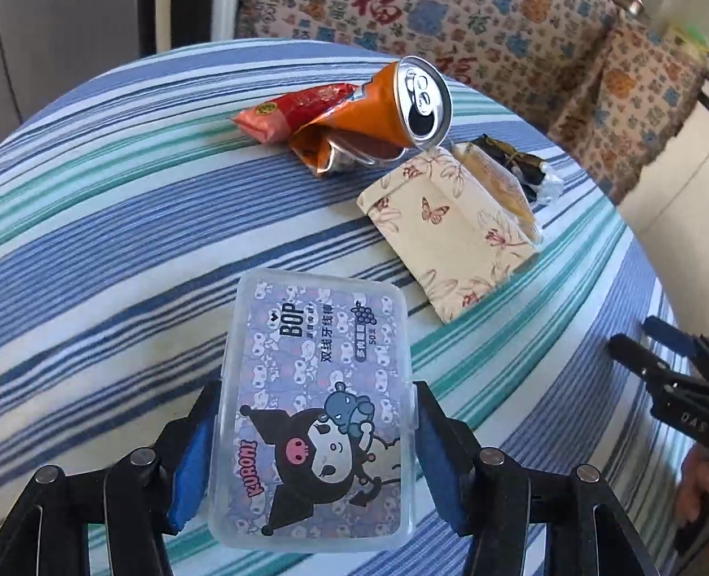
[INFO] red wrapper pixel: (296, 108)
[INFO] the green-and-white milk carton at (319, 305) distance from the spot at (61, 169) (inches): Can't see any green-and-white milk carton.
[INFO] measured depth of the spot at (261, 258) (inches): 6
